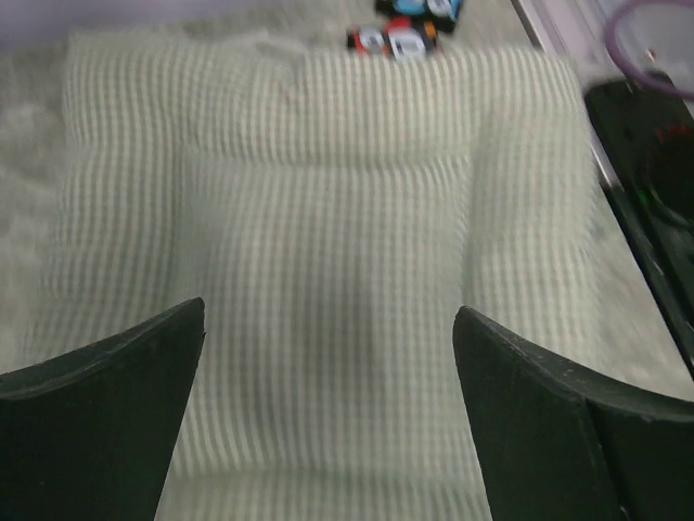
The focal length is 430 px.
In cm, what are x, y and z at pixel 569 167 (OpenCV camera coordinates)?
(12.9, -5.5, 24.2)

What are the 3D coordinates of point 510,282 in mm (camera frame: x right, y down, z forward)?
(88, 10, 226)

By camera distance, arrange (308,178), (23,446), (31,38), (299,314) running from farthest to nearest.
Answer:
(31,38)
(308,178)
(299,314)
(23,446)

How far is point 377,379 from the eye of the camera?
20.9 cm

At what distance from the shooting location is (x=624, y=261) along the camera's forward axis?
28.9 centimetres

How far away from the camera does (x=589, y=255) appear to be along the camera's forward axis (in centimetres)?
23.0

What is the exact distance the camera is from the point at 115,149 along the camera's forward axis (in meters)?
0.243

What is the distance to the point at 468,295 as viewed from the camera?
0.753 feet

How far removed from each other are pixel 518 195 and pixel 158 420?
211mm

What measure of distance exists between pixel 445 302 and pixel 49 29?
375mm

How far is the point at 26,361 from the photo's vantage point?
0.209 metres

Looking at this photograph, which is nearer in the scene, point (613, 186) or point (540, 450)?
point (540, 450)

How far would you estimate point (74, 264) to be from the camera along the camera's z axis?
0.224 m

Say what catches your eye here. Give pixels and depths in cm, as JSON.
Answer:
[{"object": "mat", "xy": [325, 185], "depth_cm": 24.0}]

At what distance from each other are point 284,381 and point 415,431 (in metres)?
0.068

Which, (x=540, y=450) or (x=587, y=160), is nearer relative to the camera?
(x=540, y=450)

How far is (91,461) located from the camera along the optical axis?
0.276ft

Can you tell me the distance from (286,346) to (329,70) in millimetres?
171
